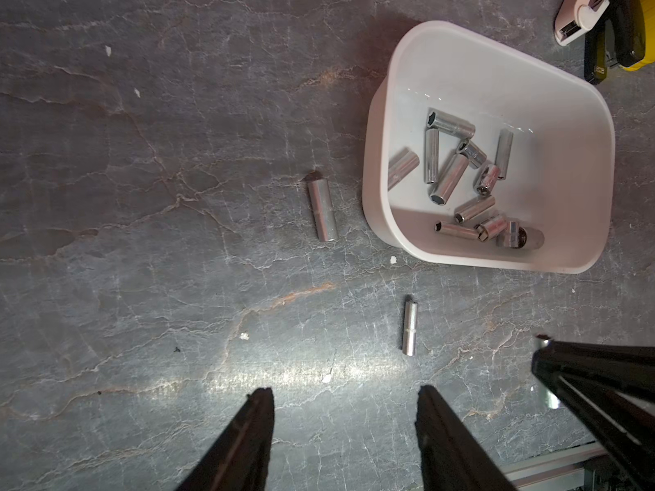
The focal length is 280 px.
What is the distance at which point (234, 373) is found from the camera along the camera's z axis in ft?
0.730

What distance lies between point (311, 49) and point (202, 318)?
22.4 cm

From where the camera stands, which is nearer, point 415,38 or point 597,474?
point 415,38

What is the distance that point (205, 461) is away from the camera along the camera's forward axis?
6.7 cm

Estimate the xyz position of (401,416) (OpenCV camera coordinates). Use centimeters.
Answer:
(7.2, 15.4, 26.3)

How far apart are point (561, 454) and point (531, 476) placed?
5.5 cm

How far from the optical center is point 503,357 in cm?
29.7

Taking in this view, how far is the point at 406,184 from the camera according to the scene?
0.257 metres

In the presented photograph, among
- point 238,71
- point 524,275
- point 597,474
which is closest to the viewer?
point 238,71

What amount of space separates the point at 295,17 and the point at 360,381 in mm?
299

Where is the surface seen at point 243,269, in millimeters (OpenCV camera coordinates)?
(-66, 18, 223)

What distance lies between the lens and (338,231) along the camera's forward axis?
24.4 centimetres

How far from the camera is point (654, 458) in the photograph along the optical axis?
0.427 feet

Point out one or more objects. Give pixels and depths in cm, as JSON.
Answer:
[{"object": "box", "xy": [561, 172], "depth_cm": 28.8}]

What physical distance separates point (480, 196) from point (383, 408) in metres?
0.222

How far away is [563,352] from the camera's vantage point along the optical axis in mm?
169

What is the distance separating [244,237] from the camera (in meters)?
0.223

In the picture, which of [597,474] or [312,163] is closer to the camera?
[312,163]
